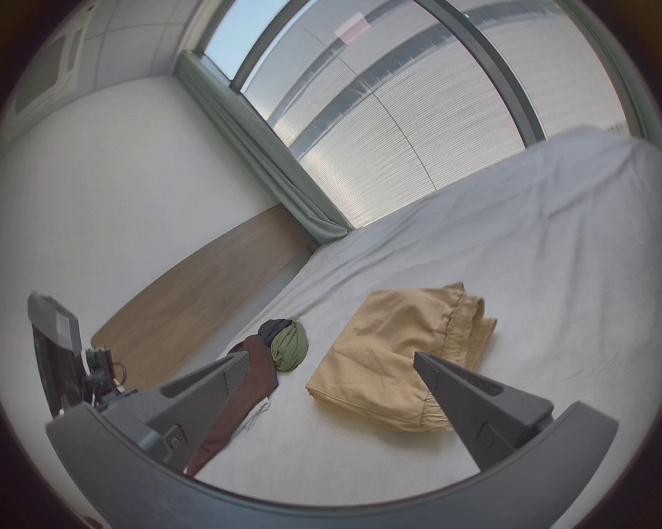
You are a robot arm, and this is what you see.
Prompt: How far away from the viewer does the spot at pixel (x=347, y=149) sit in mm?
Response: 1020 mm.

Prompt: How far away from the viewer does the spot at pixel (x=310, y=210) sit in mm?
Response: 1223 mm.

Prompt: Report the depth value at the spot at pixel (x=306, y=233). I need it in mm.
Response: 1394 mm.

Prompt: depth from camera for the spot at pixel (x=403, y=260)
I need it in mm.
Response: 485 mm.

